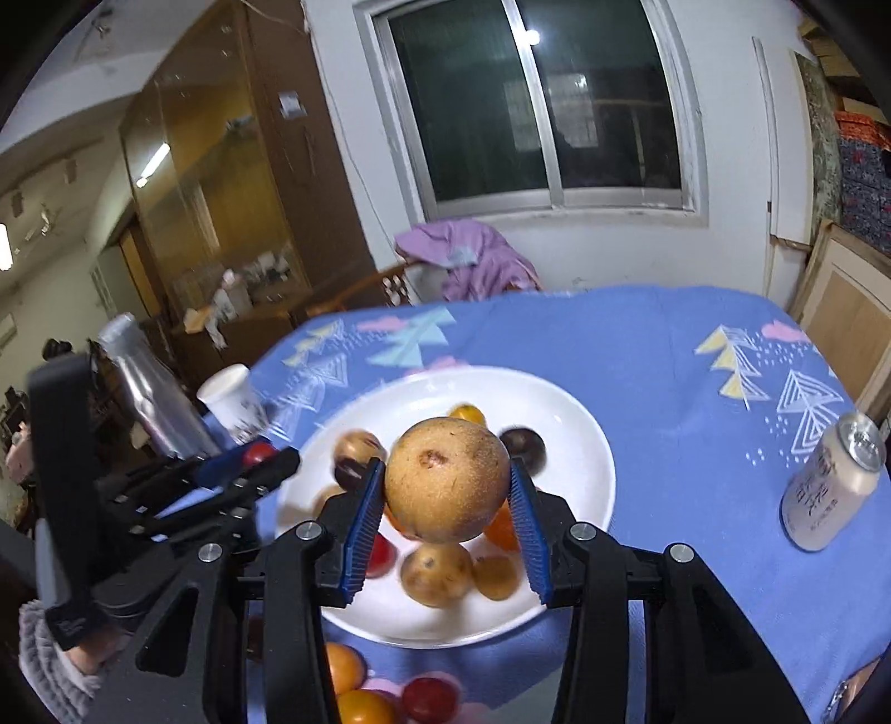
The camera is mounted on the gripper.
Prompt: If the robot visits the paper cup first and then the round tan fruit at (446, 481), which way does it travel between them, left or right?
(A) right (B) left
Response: A

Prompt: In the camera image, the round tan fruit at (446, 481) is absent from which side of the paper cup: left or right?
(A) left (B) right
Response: A

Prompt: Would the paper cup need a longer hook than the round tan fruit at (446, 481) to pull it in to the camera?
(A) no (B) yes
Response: B

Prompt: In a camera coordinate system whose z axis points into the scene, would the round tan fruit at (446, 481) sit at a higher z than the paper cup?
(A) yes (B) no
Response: B

